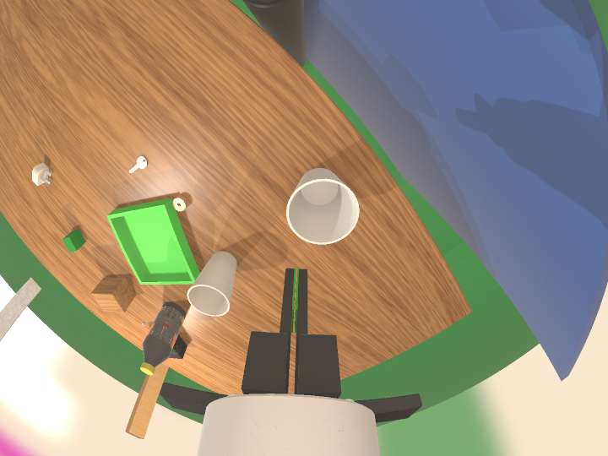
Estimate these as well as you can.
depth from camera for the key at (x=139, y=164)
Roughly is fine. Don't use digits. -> fourteen inches
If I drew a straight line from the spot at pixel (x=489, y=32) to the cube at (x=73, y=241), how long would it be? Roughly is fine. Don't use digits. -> twenty-nine inches
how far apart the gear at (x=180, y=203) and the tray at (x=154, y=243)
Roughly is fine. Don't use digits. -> five inches
